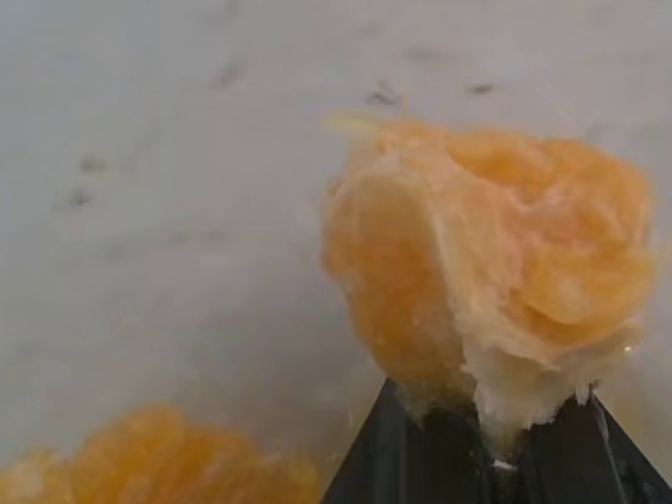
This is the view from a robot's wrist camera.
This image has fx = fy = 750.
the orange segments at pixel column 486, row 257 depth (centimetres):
7.3
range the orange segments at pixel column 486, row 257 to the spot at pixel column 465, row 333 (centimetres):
0.8
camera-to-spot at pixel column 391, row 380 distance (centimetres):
8.1
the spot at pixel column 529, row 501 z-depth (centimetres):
6.6
